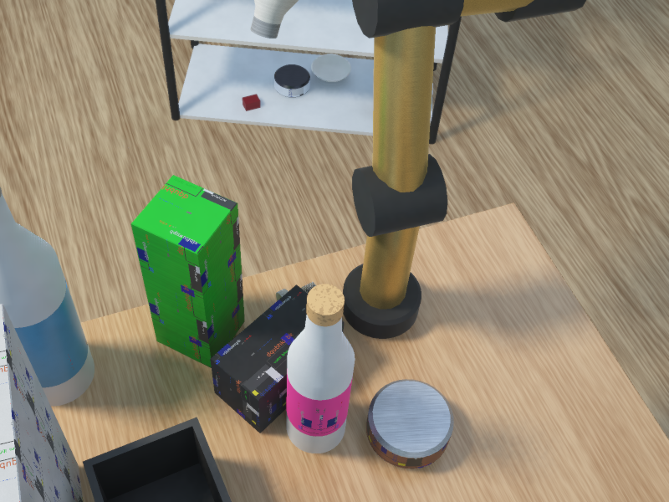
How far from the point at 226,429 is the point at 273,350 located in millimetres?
99

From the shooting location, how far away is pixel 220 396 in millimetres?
880

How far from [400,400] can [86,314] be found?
0.963 meters

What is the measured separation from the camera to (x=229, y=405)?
2.871 ft

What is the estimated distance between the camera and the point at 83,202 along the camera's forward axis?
1.814 m

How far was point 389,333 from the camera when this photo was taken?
0.923m

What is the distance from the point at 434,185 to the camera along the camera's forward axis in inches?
30.71

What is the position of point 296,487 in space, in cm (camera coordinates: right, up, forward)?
(-3.7, -22.9, 83.0)

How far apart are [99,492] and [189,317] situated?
18.7 centimetres

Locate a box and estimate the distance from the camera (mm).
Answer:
[191,268], 764 mm

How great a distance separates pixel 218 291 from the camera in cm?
82.6

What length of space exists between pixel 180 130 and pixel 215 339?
1163 mm

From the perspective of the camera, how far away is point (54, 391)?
0.845 m

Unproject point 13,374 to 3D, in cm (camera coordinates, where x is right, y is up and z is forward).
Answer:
(-22.0, -8.5, 58.7)

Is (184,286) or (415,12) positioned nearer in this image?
(415,12)

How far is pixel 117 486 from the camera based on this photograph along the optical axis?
31.35 inches

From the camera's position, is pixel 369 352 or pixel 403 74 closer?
pixel 403 74

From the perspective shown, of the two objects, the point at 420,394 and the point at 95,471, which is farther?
the point at 420,394
